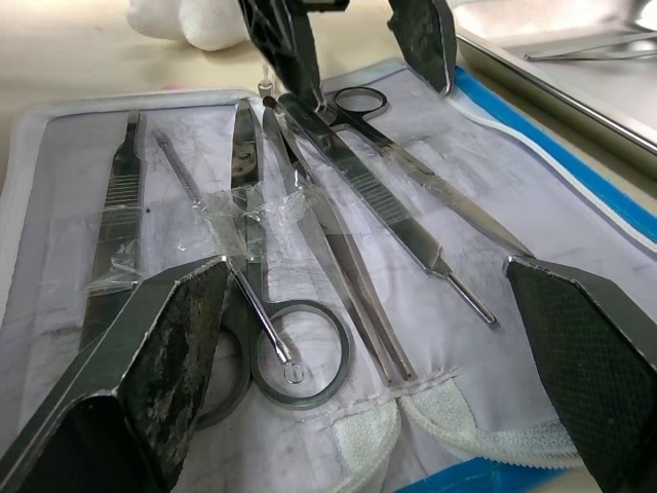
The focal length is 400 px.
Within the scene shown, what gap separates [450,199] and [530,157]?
0.139 ft

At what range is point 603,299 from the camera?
68 mm

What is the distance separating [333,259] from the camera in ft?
0.364

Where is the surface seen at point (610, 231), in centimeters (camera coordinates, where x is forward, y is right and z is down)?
(12.0, 8.6, -0.3)

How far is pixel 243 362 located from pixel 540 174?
0.387 feet

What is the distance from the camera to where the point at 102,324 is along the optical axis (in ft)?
0.303

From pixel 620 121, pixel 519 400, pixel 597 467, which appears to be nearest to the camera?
pixel 597 467

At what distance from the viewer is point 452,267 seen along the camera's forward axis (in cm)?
11.1

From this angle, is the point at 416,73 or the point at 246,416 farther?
the point at 416,73

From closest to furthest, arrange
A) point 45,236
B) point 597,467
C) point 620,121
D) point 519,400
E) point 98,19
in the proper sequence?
point 597,467, point 519,400, point 45,236, point 620,121, point 98,19

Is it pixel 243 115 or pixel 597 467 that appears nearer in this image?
pixel 597 467

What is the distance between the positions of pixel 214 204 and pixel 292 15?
7.5 centimetres

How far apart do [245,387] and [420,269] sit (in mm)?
55

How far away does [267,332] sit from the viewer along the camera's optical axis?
0.314 ft

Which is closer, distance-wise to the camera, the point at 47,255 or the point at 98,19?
the point at 47,255

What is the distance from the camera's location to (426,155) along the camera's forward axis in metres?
0.143

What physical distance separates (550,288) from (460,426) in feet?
0.112

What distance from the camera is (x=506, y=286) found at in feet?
0.348

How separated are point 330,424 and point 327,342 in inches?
0.76

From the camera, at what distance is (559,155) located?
14.3 cm

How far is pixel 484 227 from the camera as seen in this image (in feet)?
0.396

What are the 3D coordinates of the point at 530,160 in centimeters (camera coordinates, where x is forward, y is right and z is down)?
(14.5, 7.4, -3.0)

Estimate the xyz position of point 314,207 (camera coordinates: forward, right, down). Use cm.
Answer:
(12.3, -0.4, -1.1)
